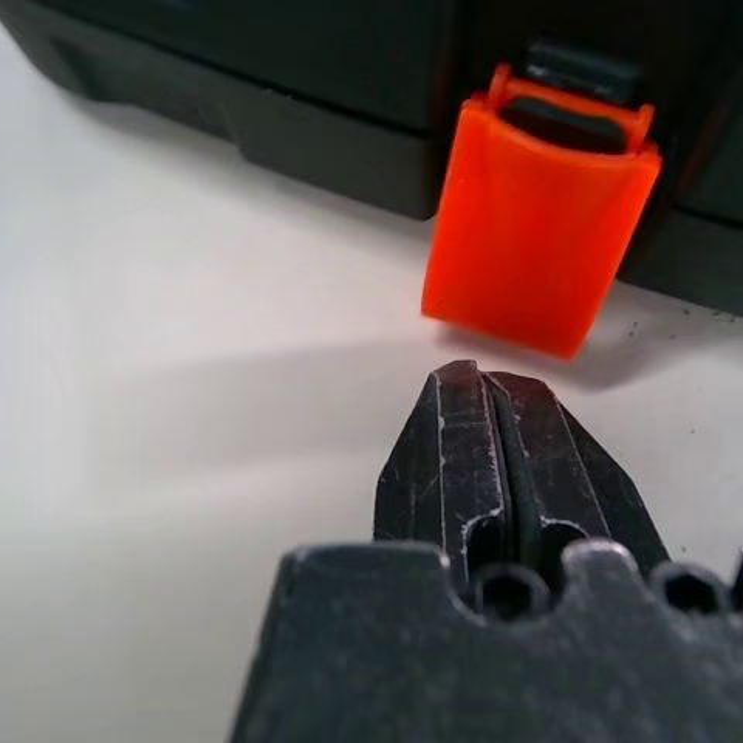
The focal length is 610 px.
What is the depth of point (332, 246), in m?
0.121
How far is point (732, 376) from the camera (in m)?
0.112
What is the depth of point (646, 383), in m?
0.112
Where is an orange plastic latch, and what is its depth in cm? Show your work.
Pixel: (540, 215)
Endpoints: (505, 338), (573, 95)
Size in the image = sqrt((573 - 505)**2 + (338 - 95)**2) = 252 px
Real size ~ 3.7 cm
Depth = focal length * real size / size in the image = 610 * 3.7 / 252 = 9.0 cm
